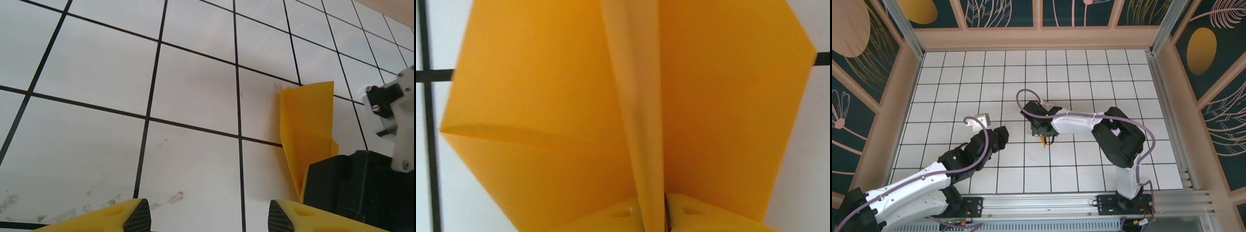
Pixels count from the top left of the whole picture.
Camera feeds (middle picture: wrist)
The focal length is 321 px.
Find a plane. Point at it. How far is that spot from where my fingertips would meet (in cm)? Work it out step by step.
Where the fingertips would meet: at (657, 211), depth ≈ 9.3 cm
Plane: at (724, 73), depth ≈ 9.5 cm
Forward = object depth - fingertip depth = 9.5 - 9.3 = 0.2 cm
Right of the fingertips ≈ 2.0 cm
Down from the fingertips ≈ -4.0 cm
Distance = √(forward² + right² + down²) = √(0.2² + 2.0² + (-4.0)²) = 4.5 cm
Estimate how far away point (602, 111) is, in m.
0.10
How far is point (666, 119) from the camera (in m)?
0.10
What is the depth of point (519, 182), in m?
0.10
